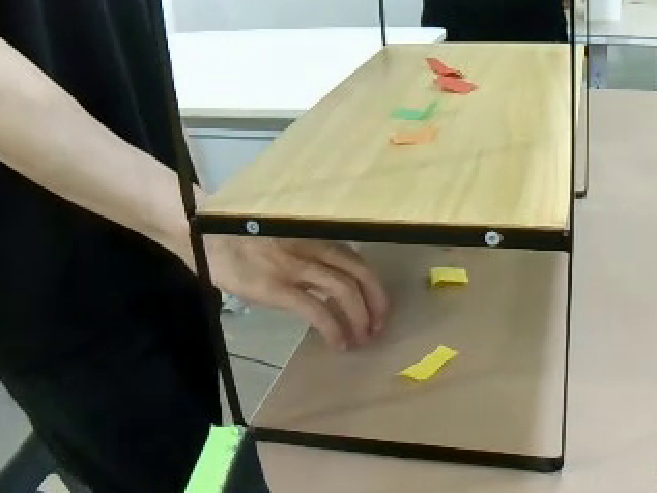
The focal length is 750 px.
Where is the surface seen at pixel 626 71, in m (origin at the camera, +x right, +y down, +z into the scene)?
(1.249, -0.744, 2.914)

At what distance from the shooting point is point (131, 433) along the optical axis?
27.67 inches

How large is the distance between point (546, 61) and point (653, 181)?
0.752 ft

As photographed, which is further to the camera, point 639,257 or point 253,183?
point 639,257

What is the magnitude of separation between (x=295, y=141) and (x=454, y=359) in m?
0.191

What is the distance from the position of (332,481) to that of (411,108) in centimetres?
26.1

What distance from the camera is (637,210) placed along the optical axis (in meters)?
0.692

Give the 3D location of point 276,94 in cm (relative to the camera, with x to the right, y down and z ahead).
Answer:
(-9.5, -26.9, 130.7)

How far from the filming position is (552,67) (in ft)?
1.936

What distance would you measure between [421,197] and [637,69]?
9.486 ft

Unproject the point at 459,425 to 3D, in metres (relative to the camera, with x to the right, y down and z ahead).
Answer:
(0.082, 0.115, 0.461)

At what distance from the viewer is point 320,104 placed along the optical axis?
55.0 cm

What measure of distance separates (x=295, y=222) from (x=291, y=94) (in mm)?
951

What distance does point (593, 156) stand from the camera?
82.3 cm

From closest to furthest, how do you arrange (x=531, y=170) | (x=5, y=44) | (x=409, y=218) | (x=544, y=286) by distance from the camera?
(x=409, y=218) < (x=531, y=170) < (x=5, y=44) < (x=544, y=286)

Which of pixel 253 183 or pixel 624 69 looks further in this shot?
pixel 624 69

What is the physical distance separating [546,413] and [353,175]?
0.198 m

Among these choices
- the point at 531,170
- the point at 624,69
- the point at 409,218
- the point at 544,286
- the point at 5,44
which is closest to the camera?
the point at 409,218

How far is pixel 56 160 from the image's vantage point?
19.46 inches

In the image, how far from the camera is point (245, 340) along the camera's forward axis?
1.993 metres

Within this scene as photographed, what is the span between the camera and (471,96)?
21.05 inches

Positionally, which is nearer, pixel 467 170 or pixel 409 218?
pixel 409 218

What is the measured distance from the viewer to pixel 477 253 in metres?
0.659
